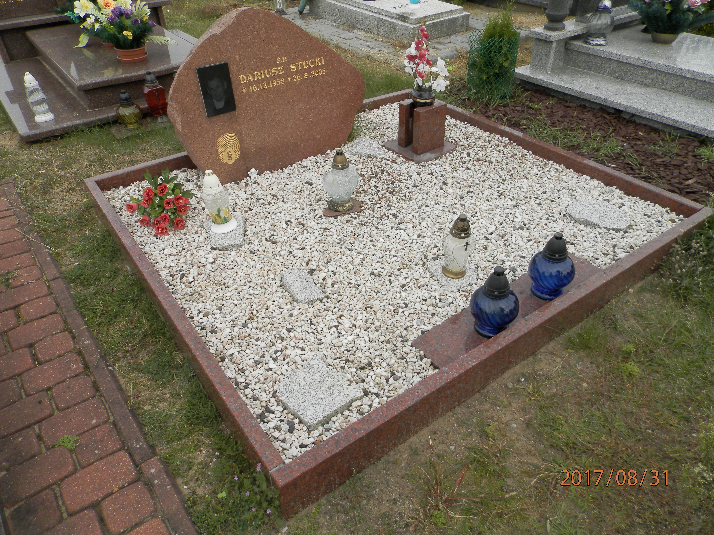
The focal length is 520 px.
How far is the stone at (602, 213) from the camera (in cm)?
218.7
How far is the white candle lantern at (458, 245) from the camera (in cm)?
179.5
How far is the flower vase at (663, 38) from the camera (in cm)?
359.5
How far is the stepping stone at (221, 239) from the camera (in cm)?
214.2
